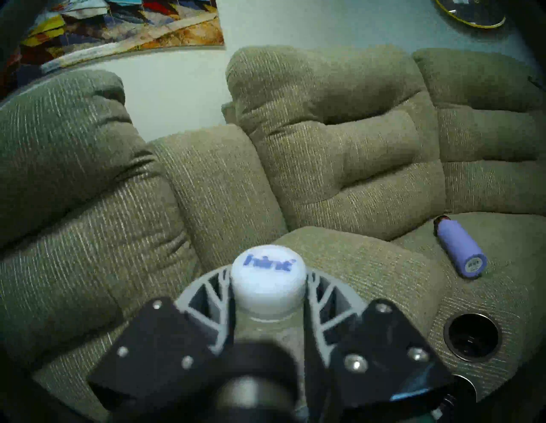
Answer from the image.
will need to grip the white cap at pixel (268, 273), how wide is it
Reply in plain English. About 1.4 inches, judging by the image.
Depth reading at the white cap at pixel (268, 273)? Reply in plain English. The camera is 3.9 inches from the white cap at pixel (268, 273).
